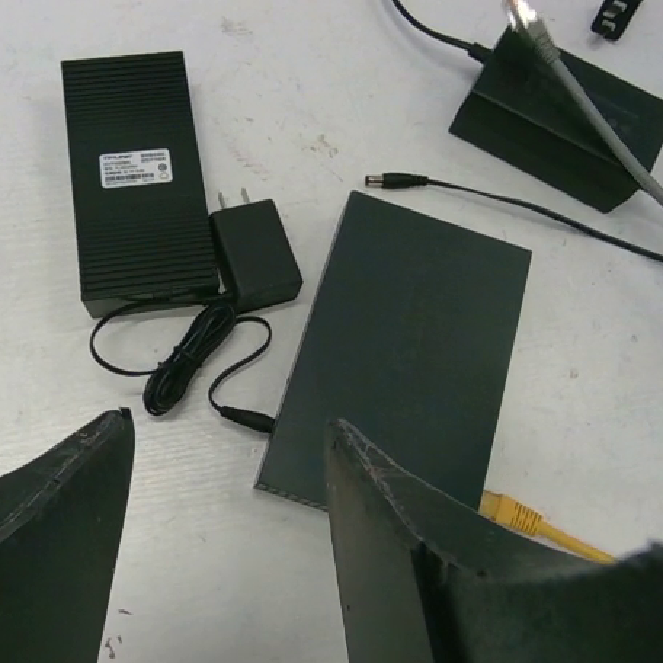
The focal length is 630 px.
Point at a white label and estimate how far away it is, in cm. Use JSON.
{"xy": [134, 181], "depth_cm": 32.1}
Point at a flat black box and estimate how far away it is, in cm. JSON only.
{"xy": [404, 351], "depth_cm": 30.3}
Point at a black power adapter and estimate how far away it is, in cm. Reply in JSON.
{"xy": [256, 255], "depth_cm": 31.2}
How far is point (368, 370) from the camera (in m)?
0.299
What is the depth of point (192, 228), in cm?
31.5
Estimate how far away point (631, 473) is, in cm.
31.8
